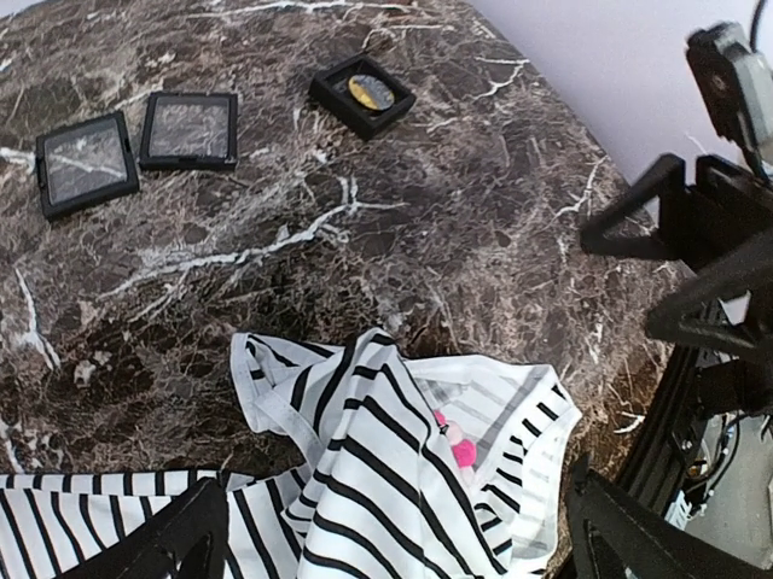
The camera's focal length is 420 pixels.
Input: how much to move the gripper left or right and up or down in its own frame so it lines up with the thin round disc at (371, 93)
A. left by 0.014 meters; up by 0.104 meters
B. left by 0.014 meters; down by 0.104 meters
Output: A.
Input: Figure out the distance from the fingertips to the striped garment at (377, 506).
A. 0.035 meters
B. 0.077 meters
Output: B.
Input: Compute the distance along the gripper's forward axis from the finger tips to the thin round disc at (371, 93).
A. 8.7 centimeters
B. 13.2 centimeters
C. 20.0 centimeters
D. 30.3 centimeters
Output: D.
